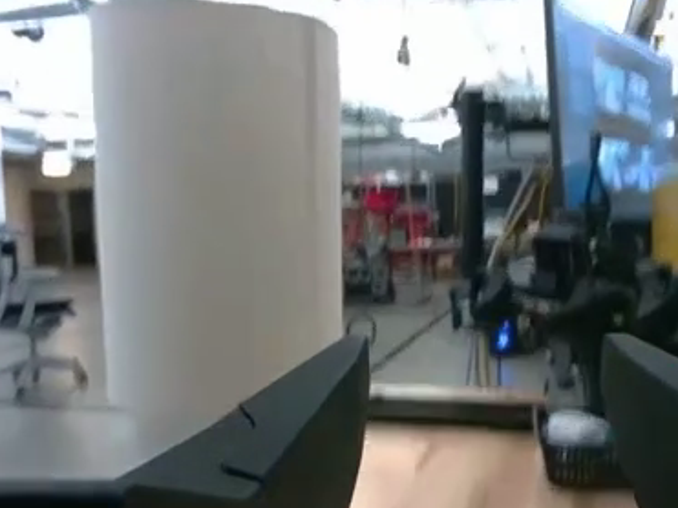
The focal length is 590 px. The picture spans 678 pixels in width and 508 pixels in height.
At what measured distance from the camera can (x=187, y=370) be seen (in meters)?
0.358

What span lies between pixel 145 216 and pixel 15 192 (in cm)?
636.1

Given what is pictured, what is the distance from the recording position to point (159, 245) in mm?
355

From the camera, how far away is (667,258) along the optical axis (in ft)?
3.411

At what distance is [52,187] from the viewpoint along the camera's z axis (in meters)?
6.106

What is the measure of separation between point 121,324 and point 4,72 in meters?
6.437

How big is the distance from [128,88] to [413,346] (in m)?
4.475

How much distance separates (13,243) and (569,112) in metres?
5.970

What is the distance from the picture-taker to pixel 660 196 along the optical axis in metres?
1.058

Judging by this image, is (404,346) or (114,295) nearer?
(114,295)

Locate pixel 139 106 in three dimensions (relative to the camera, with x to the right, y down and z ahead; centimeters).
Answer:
(-10.8, -8.1, 34.6)

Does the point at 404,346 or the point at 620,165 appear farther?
the point at 404,346

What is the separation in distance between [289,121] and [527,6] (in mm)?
4962

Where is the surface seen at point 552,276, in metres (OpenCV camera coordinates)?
(0.227, 0.024, 0.603)

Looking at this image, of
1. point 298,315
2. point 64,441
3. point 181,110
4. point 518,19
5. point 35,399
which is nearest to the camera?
point 181,110

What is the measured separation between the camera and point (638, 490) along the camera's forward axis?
0.280ft

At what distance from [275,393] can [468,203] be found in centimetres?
115.6

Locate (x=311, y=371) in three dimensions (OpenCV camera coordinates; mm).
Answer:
(-4, 17, 89)

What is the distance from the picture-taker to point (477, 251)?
1188mm

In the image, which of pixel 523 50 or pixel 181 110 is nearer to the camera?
pixel 181 110

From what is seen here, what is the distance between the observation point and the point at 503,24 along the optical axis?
15.520 feet

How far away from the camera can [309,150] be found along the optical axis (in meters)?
0.368

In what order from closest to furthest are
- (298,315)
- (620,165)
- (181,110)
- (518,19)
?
1. (181,110)
2. (298,315)
3. (620,165)
4. (518,19)
